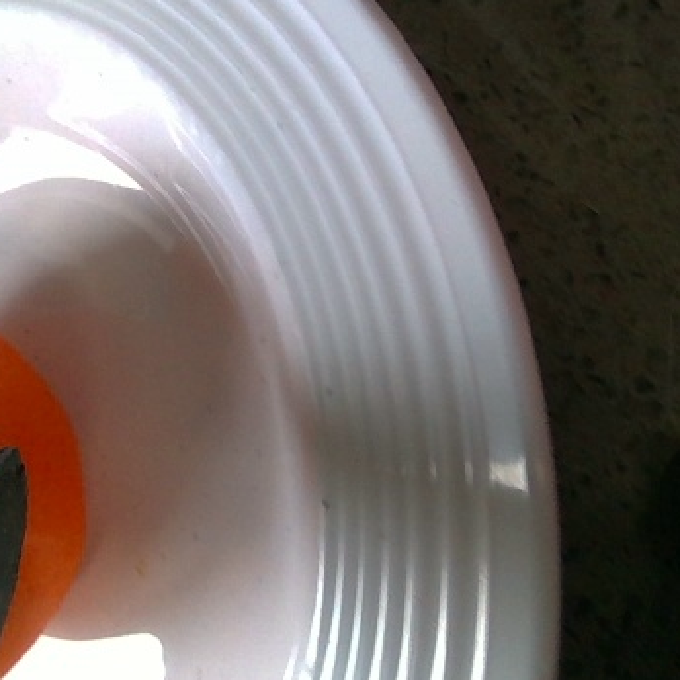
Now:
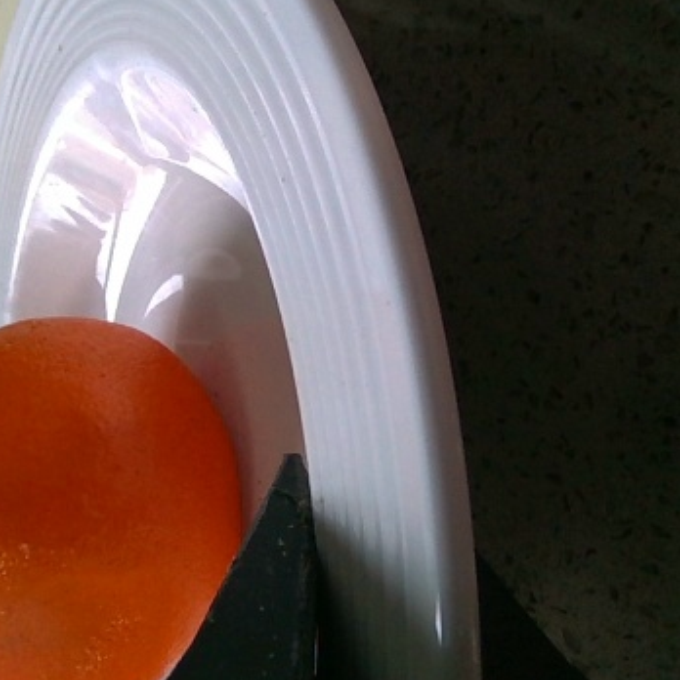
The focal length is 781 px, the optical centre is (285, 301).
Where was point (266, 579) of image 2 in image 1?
on the gripper
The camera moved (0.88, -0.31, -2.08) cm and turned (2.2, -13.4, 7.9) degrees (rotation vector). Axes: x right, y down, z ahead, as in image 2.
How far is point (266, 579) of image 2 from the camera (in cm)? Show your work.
Match in image 1: it moves with the camera, so can't triangulate
Depth ≈ 7.5 cm
